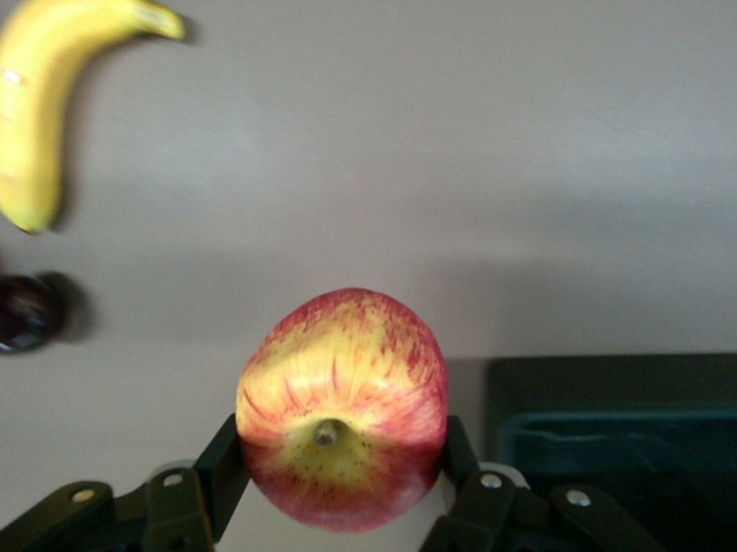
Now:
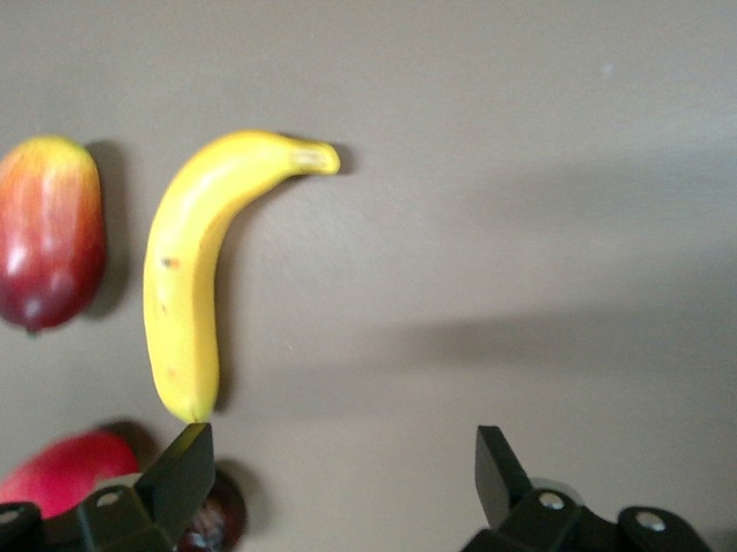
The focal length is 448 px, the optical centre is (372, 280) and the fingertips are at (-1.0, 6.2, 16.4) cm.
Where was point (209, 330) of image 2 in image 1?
[51, 153]
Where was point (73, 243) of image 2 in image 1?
out of view
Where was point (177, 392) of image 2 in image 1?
[11, 198]
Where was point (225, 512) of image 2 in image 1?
[48, 308]
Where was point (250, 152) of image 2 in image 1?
out of view
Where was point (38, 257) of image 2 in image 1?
out of view
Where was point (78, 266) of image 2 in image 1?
out of view
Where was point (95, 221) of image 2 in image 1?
out of view
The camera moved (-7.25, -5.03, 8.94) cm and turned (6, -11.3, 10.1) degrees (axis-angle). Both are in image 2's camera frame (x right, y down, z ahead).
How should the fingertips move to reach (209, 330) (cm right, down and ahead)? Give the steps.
In image 1: (51, 153)
Lens distortion: small
Corrected for the turn = (51, 153) rotated by (-6, 11.3, -10.1) degrees = (162, 257)
Disparity in y = 257 − 330 = -73 px
Pixels from centre = 257 − 280 = -23 px
Depth = (focal length × move down − pixels from centre × move ahead) / disparity = (448 × (-5.03) − (-23) × 8.94) / (-73) = (-2253.44 − (-205.62)) / (-73) = -2047.82 / (-73) = 28.1 cm
Right of the camera = (x − centre x) × depth / focal length = (209 − 372) × 28.1 / 448 = -10.2 cm
Down from the camera = (y − centre y) × depth / focal length = (330 − 280) × 28.1 / 448 = 3.1 cm
Offset = (right, down, depth) − fingertips = (-10.2, 3.1, 28.1) − (-1.0, 6.2, 16.4) = (-9.2, -3.1, 11.7) cm
Is that point where the fingertips would close? no
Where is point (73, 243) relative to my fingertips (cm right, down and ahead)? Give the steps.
In image 1: out of view, so can't triangulate
Depth by eye ≈ 26.3 cm
Right of the camera ≈ -17.8 cm
Down from the camera ≈ -2.2 cm
Offset = (right, down, depth) − fingertips = (-17.8, -2.2, 26.3) − (-1.0, 6.2, 16.4) = (-16.8, -8.4, 9.9) cm
Is that point where the fingertips would close? no
